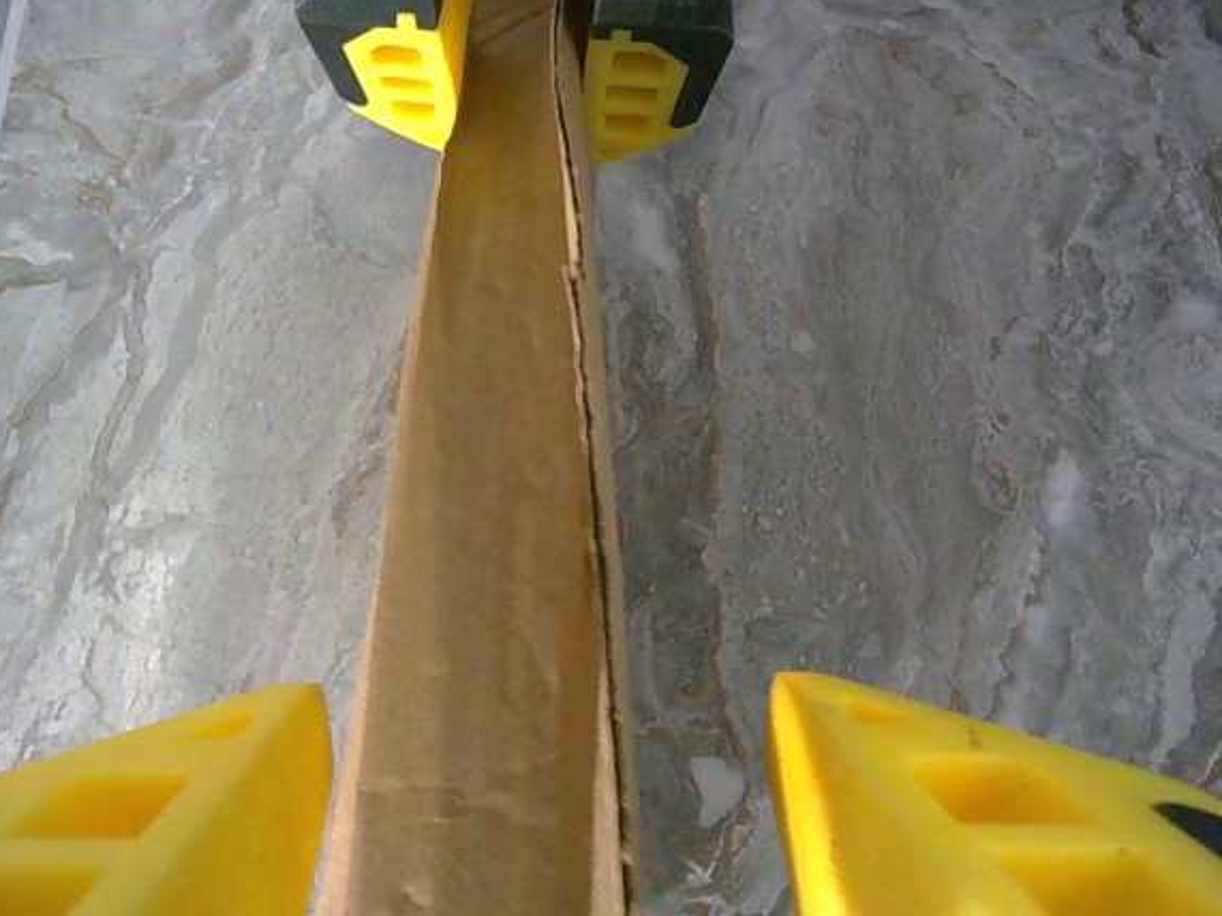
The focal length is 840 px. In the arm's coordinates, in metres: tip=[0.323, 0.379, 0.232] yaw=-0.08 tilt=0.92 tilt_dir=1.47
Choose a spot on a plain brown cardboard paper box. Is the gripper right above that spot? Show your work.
Plain brown cardboard paper box: at (486, 435)
Going straight down, the gripper lands at: (532, 796)
Offset right in the picture ≈ -0.009 m
Offset up in the picture ≈ 0.051 m
Picture right, in the arm's axes = (cos(yaw), sin(yaw)) = (cos(-0.08), sin(-0.08)) = (0.997, -0.080)
Picture up, in the arm's axes = (-sin(yaw), cos(yaw)) = (0.080, 0.997)
Move = offset right × picture right + offset up × picture up = -0.009 × (0.997, -0.080) + 0.051 × (0.080, 0.997) = (-0.005, 0.052) m
Target = tip + move = (0.323, 0.379) + (-0.005, 0.052) = (0.318, 0.431) m
Length of the move = √((-0.005)² + 0.052²) = 0.052 m
Lined up (within 0.02 m)? 0.052 ≥ 0.02, so no
